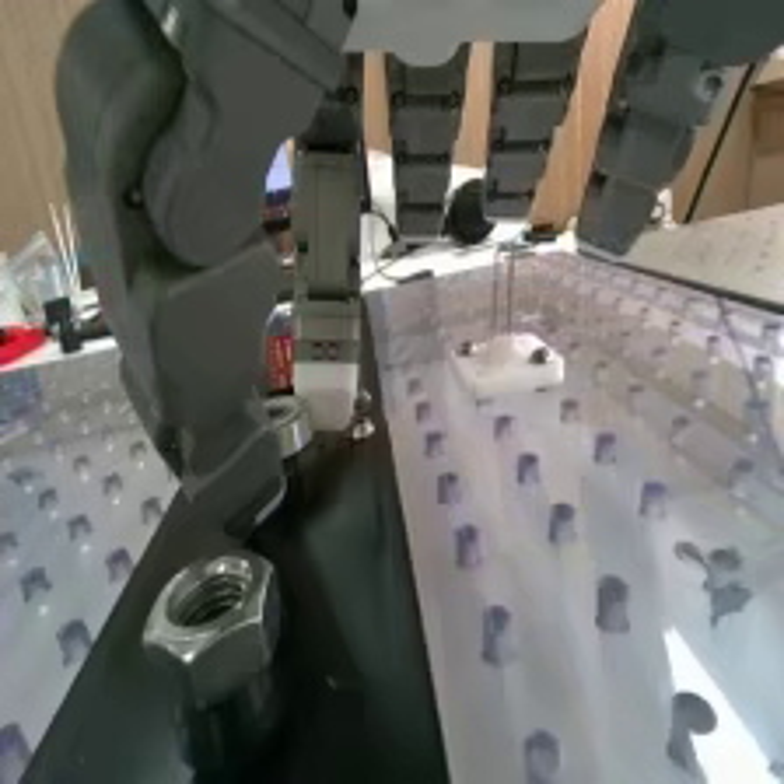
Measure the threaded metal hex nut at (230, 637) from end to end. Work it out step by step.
Real size ≈ 1.9 cm
Edges: (183, 574), (257, 672)
Size in the image = √((257 − 183)² + (672 − 574)²) = 123 px
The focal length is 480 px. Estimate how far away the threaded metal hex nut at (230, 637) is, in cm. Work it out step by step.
Depth = focal length × real size / size in the image = 480 × 1.9 / 123 = 7.4 cm
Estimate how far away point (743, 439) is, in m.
0.135
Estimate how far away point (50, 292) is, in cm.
104.6
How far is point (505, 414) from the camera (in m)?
0.173
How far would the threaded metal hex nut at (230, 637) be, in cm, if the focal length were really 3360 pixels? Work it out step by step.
Depth = focal length × real size / size in the image = 3360 × 1.9 / 123 = 51.9 cm
